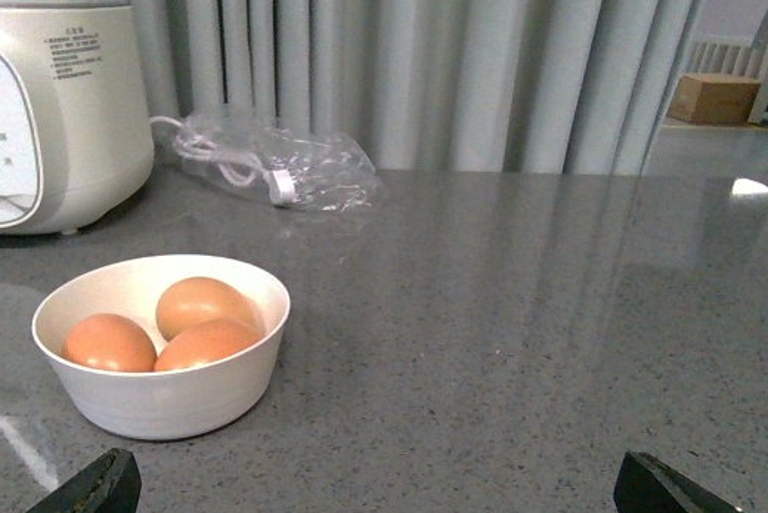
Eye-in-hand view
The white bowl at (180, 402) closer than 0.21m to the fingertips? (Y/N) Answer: Y
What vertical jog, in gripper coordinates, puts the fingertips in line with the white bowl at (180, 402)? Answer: down 0.076m
